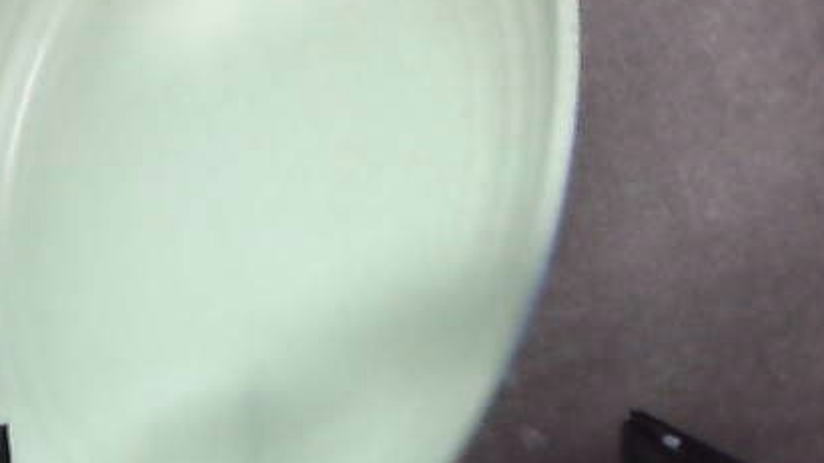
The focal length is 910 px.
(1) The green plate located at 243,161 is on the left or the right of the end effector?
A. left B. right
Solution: A.
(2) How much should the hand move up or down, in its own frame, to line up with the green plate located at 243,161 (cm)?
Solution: up 1.2 centimeters
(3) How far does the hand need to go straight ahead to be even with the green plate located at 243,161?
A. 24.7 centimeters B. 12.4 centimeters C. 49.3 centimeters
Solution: B.
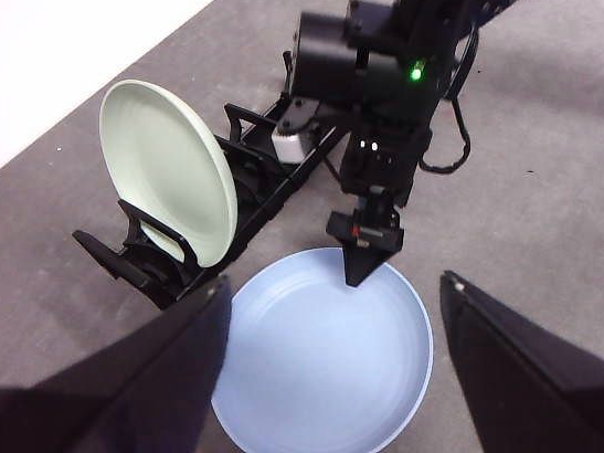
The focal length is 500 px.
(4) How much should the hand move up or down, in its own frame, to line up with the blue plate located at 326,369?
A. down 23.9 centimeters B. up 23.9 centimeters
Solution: A.
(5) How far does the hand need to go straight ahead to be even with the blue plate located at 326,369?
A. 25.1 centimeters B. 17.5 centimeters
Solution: A.
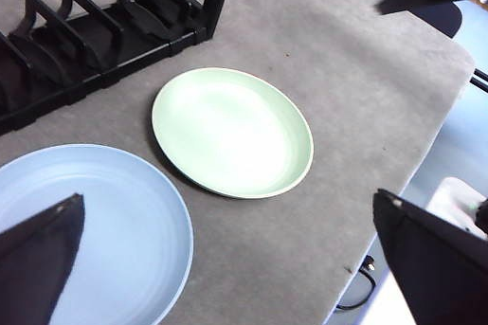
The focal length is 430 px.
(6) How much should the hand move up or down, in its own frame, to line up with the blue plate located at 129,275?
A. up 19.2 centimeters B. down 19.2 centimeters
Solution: B.
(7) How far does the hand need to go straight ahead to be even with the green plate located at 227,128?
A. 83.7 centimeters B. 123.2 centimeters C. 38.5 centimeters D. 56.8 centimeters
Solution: C.
